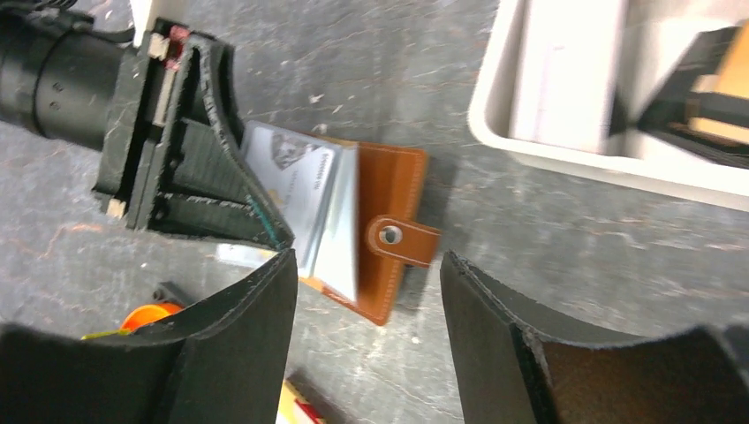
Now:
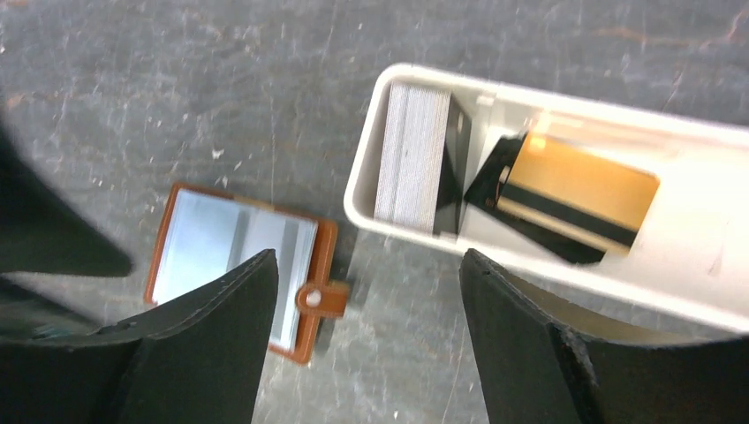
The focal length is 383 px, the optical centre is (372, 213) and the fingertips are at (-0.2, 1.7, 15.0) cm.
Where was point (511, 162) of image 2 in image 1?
[716, 68]
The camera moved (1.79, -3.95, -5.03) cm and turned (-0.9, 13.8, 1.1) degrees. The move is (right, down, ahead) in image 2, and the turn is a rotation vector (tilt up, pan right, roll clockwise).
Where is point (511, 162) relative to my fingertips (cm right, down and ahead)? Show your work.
Same point in image 1: (716, 68)
Lens distortion: small
With the camera's turn undone = (716, 68) rotated by (0.9, -13.8, -1.1) degrees = (576, 80)
Disparity in y = 80 - 162 = -82 px
Pixels from centre = 80 - 213 = -133 px
Depth = (focal length × move down - pixels from centre × move ahead) / disparity = (383 × (-3.95) - (-133) × (-5.03)) / (-82) = (-1512.85 - 668.99) / (-82) = -2181.84 / (-82) = 26.6 cm
Right of the camera = (x - centre x) × depth / focal length = (511 - 372) × 26.6 / 383 = 9.7 cm
Down from the camera = (y - centre y) × depth / focal length = (162 - 213) × 26.6 / 383 = -3.5 cm
Offset = (right, down, depth) - fingertips = (9.7, -3.5, 26.6) - (-0.2, 1.7, 15.0) = (9.9, -5.2, 11.6) cm
Would closing now pinch that exact spot? no
